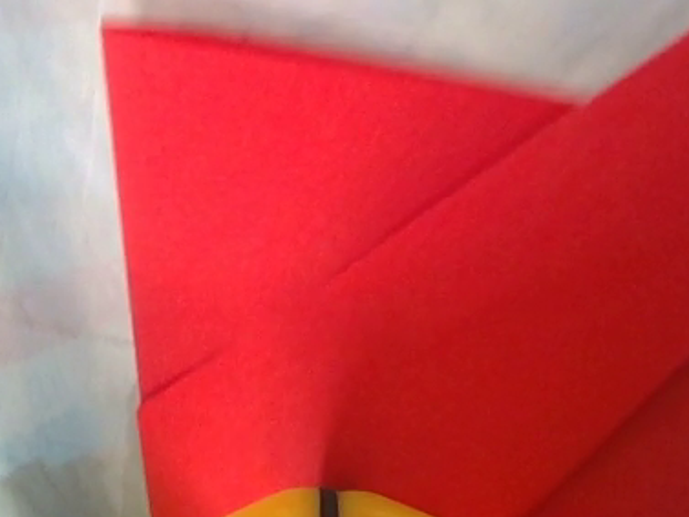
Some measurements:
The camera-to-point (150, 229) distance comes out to 9.4 centimeters.
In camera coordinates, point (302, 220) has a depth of 7.6 centimeters.
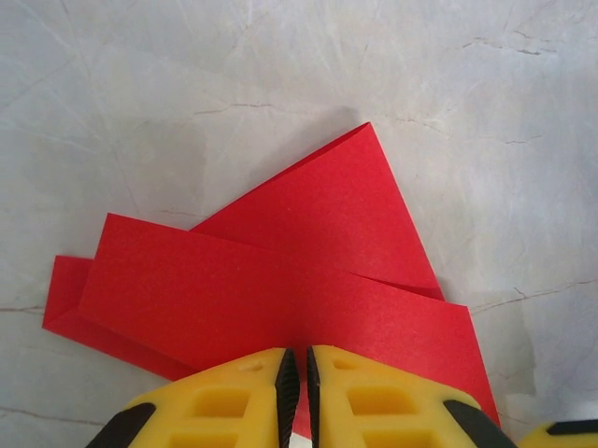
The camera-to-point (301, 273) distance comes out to 8.7 centimeters.
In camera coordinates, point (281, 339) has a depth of 8.7 centimeters.
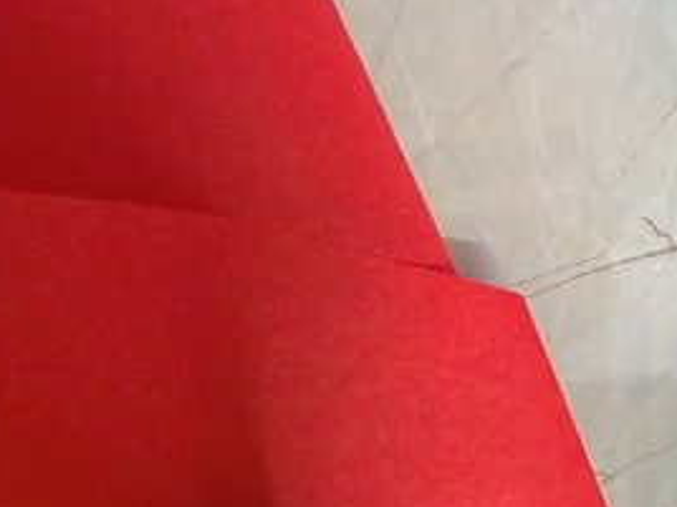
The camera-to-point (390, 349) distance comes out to 9.4 centimeters.
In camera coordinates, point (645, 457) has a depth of 12.9 centimeters.
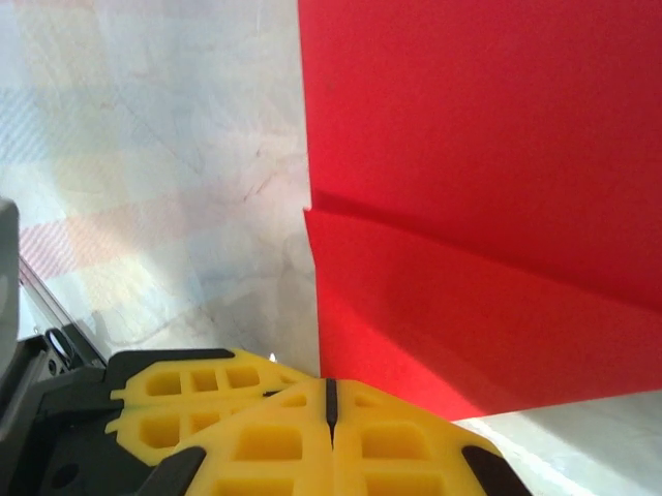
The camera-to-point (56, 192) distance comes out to 29.8 centimeters.
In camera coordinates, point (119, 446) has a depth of 10.0 centimeters.
